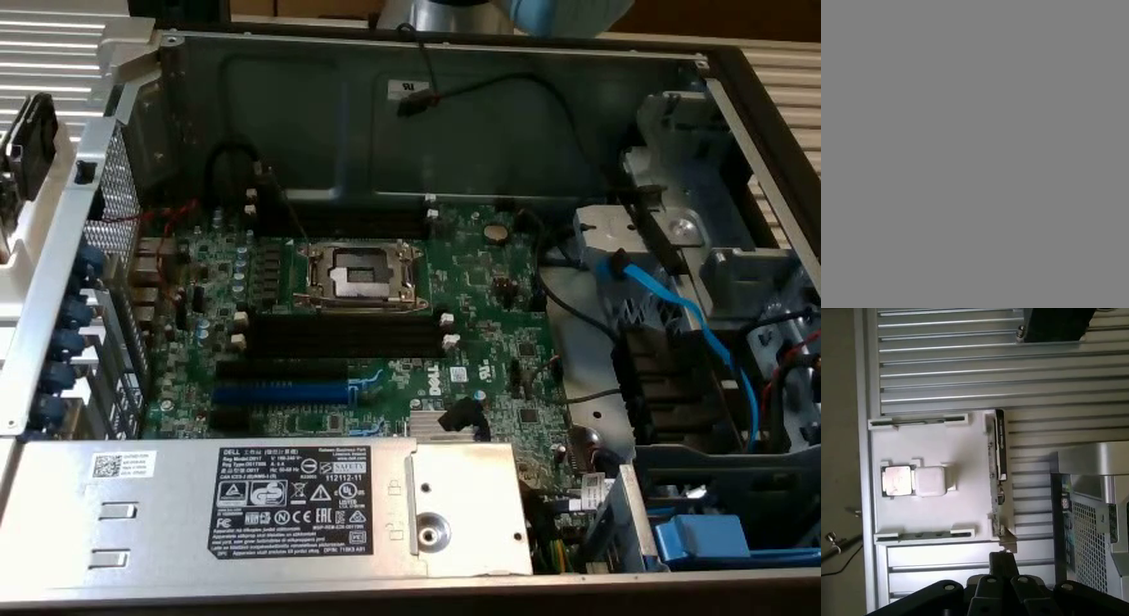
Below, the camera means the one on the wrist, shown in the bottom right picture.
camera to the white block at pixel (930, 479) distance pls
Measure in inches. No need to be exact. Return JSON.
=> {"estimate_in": 9}
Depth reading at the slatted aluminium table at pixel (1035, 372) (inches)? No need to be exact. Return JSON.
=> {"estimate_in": 15}
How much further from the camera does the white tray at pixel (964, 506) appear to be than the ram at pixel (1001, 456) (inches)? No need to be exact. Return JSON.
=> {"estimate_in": 3}
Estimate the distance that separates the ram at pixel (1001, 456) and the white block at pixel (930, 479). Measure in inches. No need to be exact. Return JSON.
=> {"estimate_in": 4}
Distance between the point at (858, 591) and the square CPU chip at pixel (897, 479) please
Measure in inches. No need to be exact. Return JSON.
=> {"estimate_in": 46}
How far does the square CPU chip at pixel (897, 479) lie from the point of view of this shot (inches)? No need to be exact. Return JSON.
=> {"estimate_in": 15}
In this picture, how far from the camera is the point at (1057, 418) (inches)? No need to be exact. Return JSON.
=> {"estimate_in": 15}
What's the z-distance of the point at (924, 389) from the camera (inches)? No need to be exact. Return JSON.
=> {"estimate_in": 16}
